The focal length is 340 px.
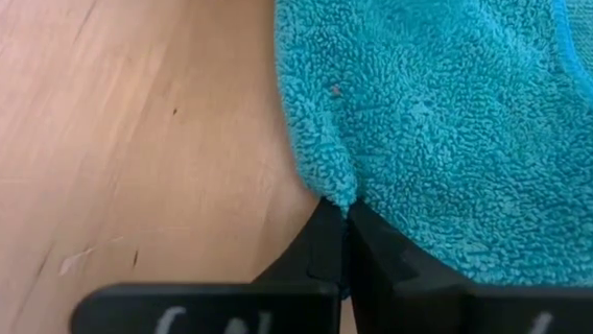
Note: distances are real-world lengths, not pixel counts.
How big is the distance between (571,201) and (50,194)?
0.532 ft

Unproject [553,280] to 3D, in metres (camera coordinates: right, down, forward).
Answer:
(0.081, 0.036, 0.104)

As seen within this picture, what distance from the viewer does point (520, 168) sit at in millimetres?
112

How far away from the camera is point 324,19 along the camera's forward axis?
0.117 m

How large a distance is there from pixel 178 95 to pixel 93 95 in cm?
2.5

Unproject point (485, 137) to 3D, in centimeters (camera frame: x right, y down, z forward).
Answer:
(6.6, -1.0, 11.5)

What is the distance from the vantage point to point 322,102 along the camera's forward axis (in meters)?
0.113

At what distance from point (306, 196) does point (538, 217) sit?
77mm

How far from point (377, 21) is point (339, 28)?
0.015 metres

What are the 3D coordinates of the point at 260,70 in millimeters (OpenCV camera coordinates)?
(-12, -32, 114)

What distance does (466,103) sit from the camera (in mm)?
117

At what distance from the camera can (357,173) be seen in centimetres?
10.9

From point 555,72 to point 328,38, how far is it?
0.278 feet

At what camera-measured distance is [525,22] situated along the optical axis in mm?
125

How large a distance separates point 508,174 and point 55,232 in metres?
0.142

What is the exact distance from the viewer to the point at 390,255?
69mm

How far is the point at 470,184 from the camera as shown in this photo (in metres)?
0.110

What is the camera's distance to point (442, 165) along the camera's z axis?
0.109m

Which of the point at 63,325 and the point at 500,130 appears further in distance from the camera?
the point at 500,130
